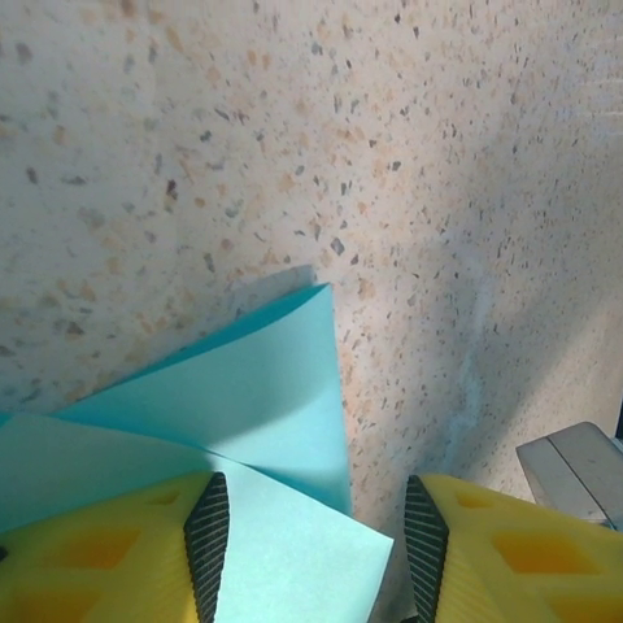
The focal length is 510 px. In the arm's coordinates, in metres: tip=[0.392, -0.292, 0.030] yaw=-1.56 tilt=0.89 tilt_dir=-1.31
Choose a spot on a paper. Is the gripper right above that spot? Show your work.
Paper: at (271, 390)
Going straight down, the gripper lands at: (250, 461)
Offset right in the picture ≈ 0.006 m
Offset up in the picture ≈ 0.014 m
Picture right, in the arm's axes = (cos(yaw), sin(yaw)) = (cos(-1.56), sin(-1.56)) = (0.011, -1.000)
Picture up, in the arm's axes = (-sin(yaw), cos(yaw)) = (1.000, 0.011)
Move = offset right × picture right + offset up × picture up = 0.006 × (0.011, -1.000) + 0.014 × (1.000, 0.011) = (0.014, -0.006) m
Target = tip + move = (0.392, -0.292) + (0.014, -0.006) = (0.406, -0.298) m
Distance to move = √(0.014² + (-0.006)²) = 0.015 m
Lined up (within 0.02 m)? 0.015 < 0.02, so yes
